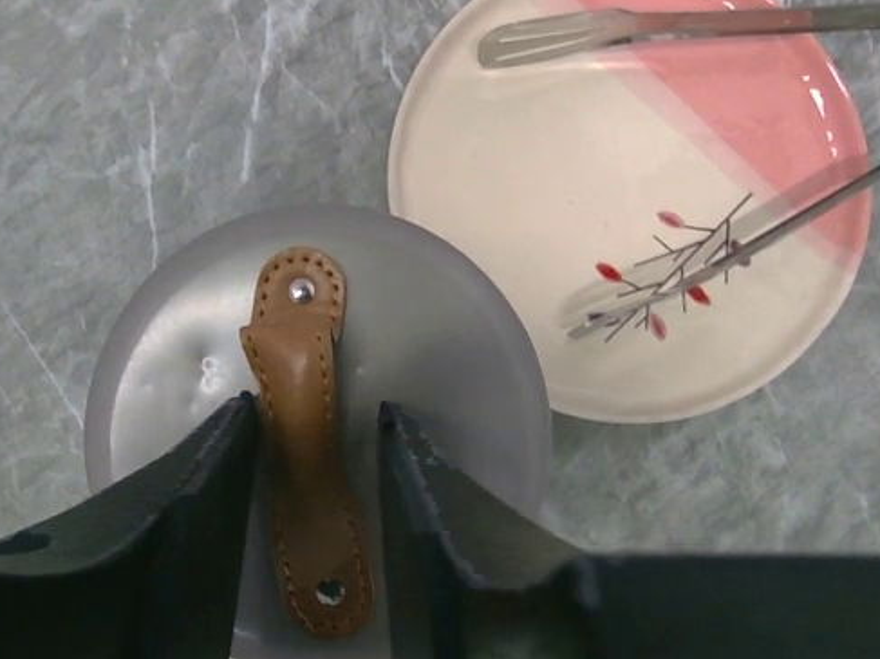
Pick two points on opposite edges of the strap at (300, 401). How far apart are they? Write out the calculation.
Real span ≈ 8.3 cm
Edge pixels: (286, 250), (324, 636)
Span in pixels = √((324 − 286)² + (636 − 250)²) = 388 px
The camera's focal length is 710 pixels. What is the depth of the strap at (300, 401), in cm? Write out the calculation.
Distance from the camera = focal length × real span ÷ span in pixels = 710 × 8.3 ÷ 388 = 15.2 cm
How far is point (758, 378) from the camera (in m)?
0.30
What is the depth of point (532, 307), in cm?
30.8
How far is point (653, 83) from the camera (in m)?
0.31
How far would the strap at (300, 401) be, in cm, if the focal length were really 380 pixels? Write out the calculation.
Distance from the camera = focal length × real span ÷ span in pixels = 380 × 8.3 ÷ 388 = 8.1 cm
